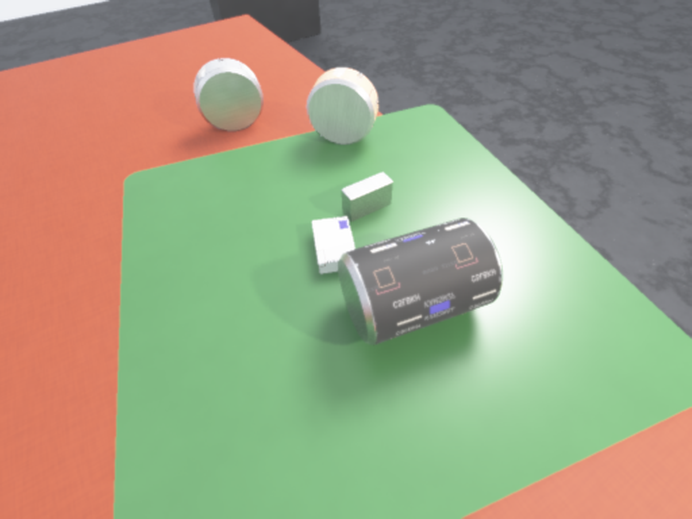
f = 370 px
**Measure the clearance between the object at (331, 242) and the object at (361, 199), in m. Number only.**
0.008

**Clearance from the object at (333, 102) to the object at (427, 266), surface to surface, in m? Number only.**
0.193

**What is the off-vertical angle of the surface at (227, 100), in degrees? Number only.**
0

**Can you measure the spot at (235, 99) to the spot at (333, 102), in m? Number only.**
0.135

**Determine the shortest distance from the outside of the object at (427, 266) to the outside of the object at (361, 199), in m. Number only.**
0.078

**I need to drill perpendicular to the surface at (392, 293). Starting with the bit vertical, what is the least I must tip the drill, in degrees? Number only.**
39

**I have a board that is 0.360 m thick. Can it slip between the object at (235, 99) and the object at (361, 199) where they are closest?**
no

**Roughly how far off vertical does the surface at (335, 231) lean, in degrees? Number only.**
90

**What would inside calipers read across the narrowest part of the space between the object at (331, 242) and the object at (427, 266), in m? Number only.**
0.022

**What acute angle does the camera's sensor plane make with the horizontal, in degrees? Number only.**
40

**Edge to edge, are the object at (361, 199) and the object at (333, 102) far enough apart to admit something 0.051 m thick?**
yes

